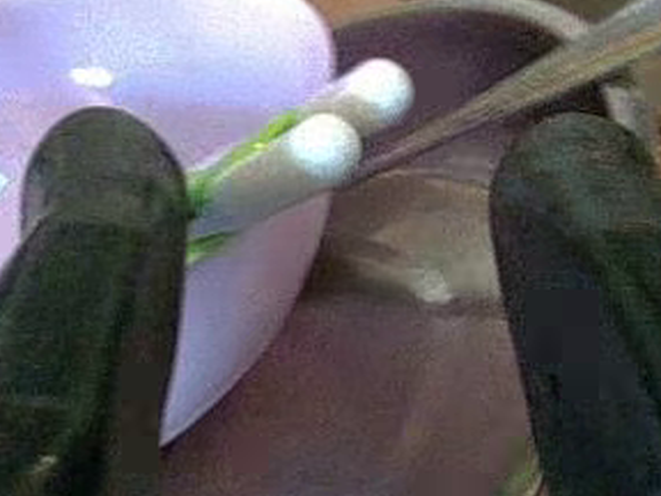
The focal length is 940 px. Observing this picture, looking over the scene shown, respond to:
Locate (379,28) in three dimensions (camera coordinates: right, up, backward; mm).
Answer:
(11, 50, -209)

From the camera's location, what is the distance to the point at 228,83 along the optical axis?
0.228 m

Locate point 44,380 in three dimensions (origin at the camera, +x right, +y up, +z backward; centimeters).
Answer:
(-1.9, -0.9, -6.2)

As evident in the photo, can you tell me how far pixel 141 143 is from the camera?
101mm

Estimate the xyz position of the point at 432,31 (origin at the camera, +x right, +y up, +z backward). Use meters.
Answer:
(0.022, 0.047, -0.199)

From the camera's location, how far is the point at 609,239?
0.077 m

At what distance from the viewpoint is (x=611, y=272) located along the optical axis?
74 millimetres

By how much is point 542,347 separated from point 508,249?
0.044 ft

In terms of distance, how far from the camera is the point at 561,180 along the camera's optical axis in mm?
91

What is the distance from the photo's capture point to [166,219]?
88 millimetres

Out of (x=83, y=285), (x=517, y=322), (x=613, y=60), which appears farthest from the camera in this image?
(x=613, y=60)

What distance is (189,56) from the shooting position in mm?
232

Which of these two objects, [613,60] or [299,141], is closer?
[299,141]

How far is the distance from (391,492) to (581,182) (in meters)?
0.081

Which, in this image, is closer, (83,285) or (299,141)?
(83,285)

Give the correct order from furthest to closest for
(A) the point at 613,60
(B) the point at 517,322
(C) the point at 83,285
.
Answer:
(A) the point at 613,60
(B) the point at 517,322
(C) the point at 83,285

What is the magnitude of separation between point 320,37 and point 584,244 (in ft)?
0.416

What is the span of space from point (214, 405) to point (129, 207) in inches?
4.42

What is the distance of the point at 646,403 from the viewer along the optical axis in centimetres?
6.6

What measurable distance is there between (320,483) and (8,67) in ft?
0.496

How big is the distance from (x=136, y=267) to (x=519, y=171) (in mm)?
44

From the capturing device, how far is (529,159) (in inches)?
3.88

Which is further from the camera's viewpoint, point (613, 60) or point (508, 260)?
point (613, 60)
